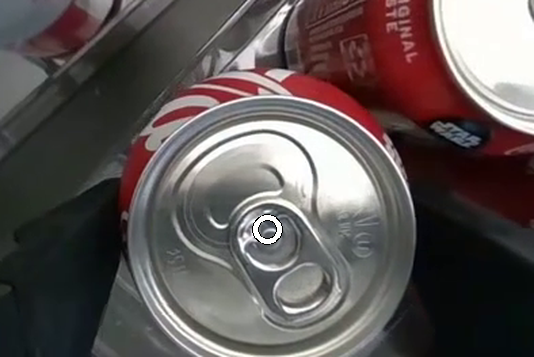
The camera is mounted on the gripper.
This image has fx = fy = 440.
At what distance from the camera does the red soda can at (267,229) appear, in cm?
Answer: 8.1
